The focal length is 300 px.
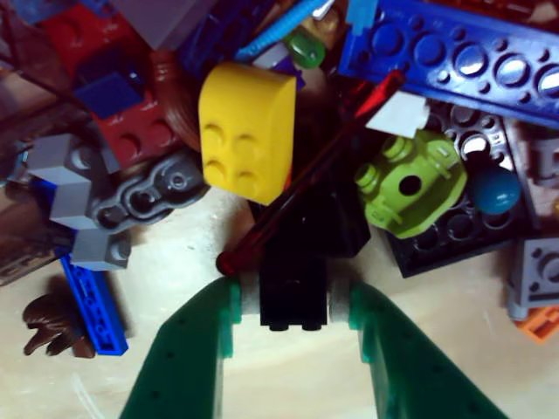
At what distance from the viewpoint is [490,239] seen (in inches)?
4.16

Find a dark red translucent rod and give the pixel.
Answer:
(300,181)

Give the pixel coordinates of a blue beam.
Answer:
(92, 305)

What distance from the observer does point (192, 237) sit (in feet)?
0.45

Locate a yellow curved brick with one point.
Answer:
[244, 127]
